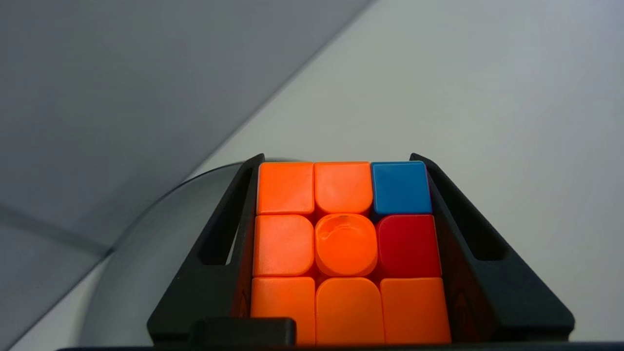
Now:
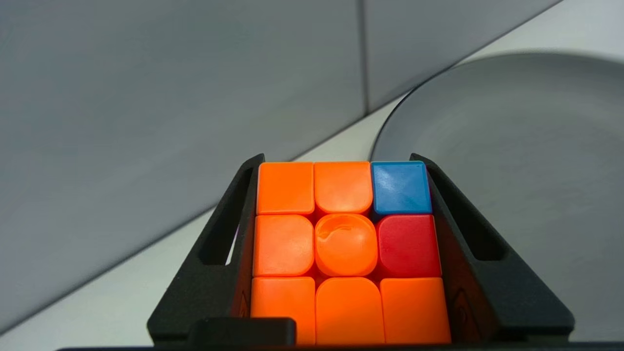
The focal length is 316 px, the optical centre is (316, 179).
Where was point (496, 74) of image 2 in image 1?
[216, 186]
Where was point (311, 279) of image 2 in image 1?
moved
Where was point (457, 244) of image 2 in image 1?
on the gripper
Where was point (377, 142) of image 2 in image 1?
[98, 296]
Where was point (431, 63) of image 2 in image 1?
[162, 184]
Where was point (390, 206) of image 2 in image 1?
moved
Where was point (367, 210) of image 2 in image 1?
moved
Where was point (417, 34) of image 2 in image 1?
[113, 178]
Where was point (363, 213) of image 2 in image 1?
moved
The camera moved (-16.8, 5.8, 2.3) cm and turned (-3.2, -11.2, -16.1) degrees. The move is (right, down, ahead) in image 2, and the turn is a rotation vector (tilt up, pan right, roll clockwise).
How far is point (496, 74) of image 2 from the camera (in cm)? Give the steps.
Match in image 1: (216, 186)
Lens distortion: small
With the camera's turn undone = (216, 186) rotated by (3.2, 11.2, 16.1) degrees = (284, 150)
Disparity in x = 284 − 496 = -212 px
Pixels from centre = 284 − 316 = -32 px
Depth = (focal length × move right − pixels from centre × move ahead) ÷ disparity = (316 × (-16.8) − (-32) × 2.3) ÷ (-212) = (-5308.8 − (-73.6)) ÷ (-212) = -5235.2 ÷ (-212) = 24.7 cm
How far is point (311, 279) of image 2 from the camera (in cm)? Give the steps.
Match in image 1: it moved, so can't triangulate
Depth ≈ 9.0 cm
